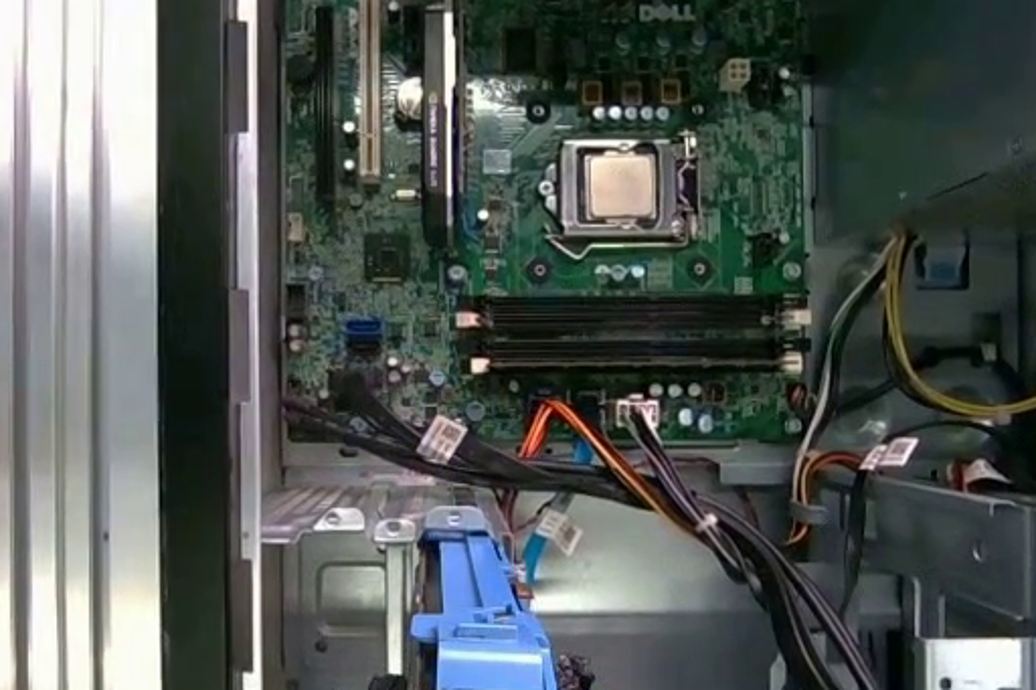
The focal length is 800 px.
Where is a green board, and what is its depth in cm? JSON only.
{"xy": [638, 15], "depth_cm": 37.5}
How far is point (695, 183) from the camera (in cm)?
37.3
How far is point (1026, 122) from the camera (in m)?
0.242
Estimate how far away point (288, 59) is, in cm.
37.2
